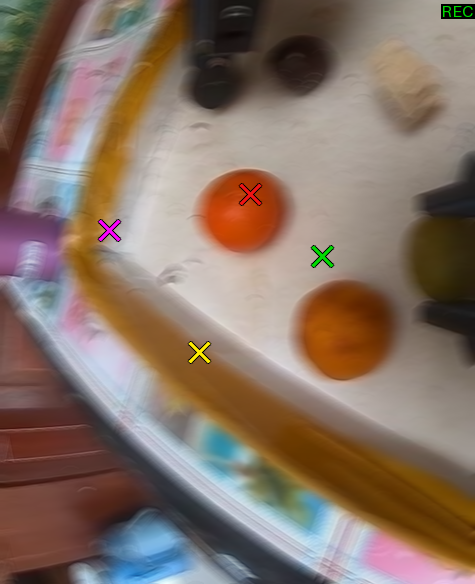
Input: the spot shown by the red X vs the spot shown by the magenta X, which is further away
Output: the spot shown by the magenta X
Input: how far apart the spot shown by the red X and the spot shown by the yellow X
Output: 2.6 in
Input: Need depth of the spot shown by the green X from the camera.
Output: 6.1 in
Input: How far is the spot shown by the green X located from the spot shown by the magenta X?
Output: 5.3 in
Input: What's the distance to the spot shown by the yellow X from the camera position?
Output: 6.4 in
